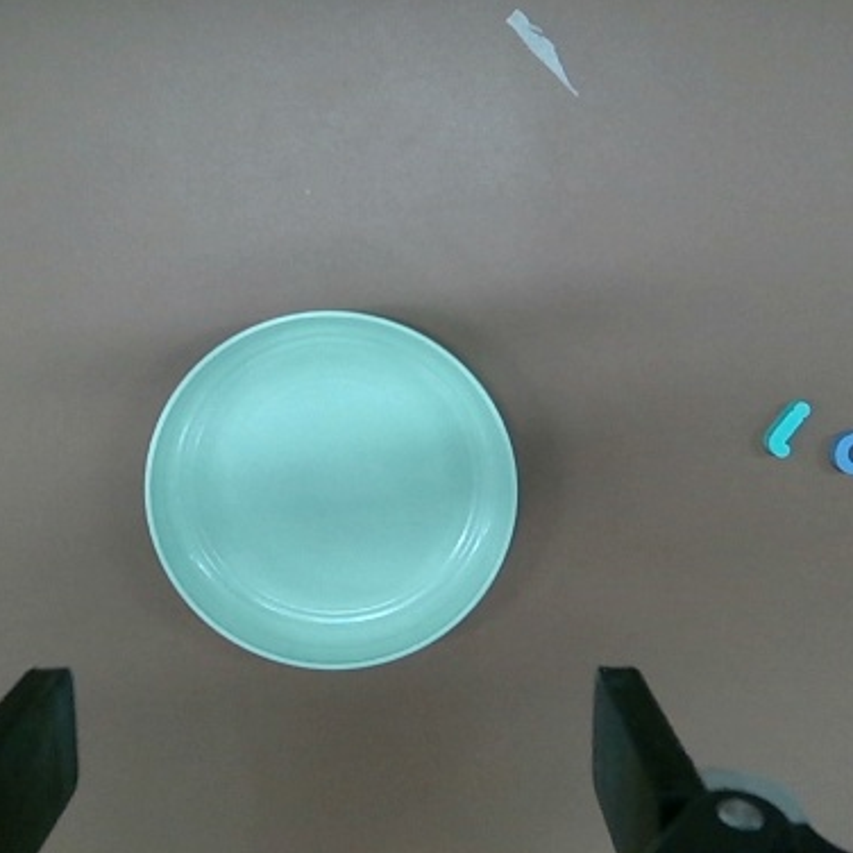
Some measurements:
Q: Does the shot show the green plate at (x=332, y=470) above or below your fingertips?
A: above
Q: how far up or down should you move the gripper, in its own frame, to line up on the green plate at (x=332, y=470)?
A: down 30 mm
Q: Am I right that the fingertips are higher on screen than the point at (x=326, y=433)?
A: no
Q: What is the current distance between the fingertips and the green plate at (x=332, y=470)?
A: ~323 mm
